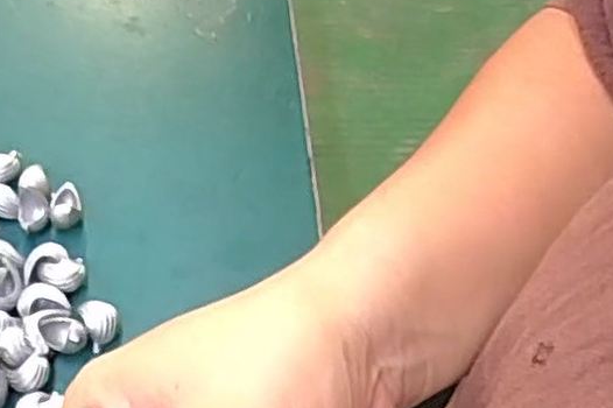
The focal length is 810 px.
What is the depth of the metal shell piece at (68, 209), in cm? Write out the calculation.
Edges: (66, 181), (66, 231)
Physical span ≈ 2.0 cm
Apparent span = 231 - 181 = 50 px
Distance from the camera = focal length · physical span / apparent span = 810 · 2.0 / 50 = 32.4 cm
